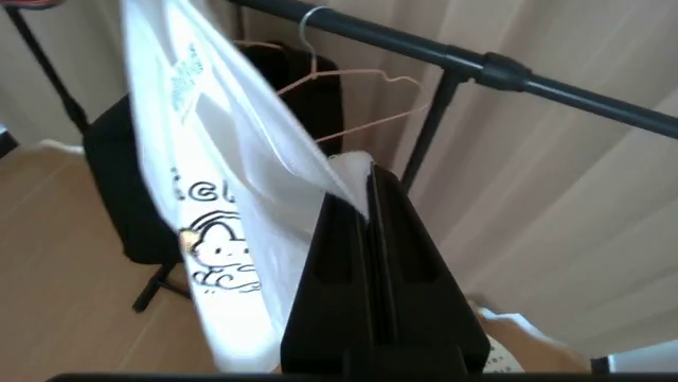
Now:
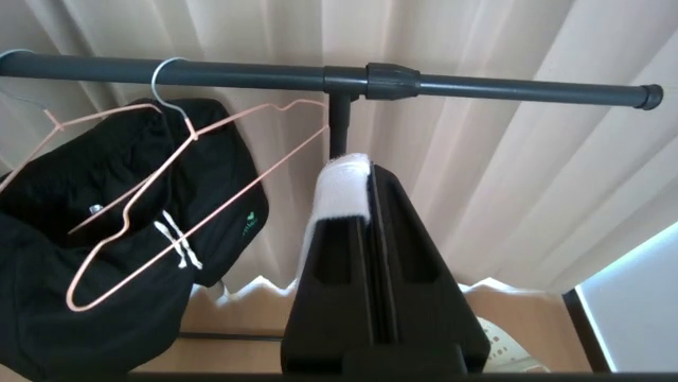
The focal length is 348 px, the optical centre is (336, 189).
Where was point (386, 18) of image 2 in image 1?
[507, 23]
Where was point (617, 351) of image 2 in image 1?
out of view
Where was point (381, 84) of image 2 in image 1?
[495, 72]
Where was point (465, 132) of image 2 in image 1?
[547, 155]
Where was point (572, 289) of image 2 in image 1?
[604, 357]
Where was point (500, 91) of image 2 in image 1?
[603, 109]
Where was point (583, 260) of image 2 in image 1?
[627, 329]
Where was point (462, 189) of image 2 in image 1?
[524, 212]
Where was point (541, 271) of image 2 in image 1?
[577, 325]
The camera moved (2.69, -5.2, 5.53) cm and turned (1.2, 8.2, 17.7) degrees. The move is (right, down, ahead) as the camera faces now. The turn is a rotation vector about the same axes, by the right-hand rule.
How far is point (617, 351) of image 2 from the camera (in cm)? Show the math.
Match in image 1: out of view, so can't triangulate
Estimated depth ≈ 119.3 cm
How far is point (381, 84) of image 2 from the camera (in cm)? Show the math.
Match in image 1: (495, 72)
Lens distortion: small
Without the rotation = (495, 72) rotated by (-1.2, -8.2, -17.7) degrees = (399, 52)
Parallax in y = 52 − 84 = -32 px
Pixels from centre = 52 − 189 = -137 px
Depth = (focal length × move down − pixels from centre × move ahead) / parallax = (348 × (-5.2) − (-137) × 5.53) / (-32) = (-1809.6 − (-757.61)) / (-32) = -1051.99 / (-32) = 32.9 cm
